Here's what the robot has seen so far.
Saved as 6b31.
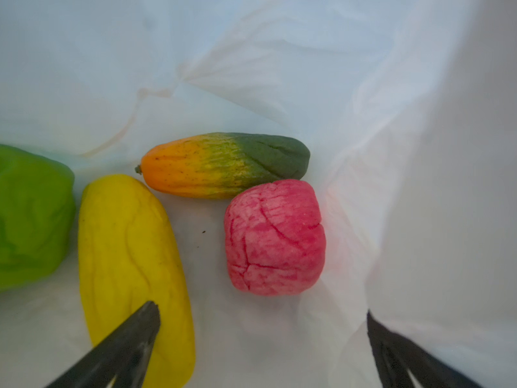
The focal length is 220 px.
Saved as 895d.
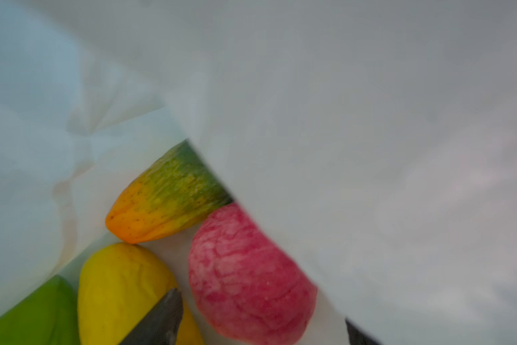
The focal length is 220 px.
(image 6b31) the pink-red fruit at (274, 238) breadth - 6.0 centimetres.
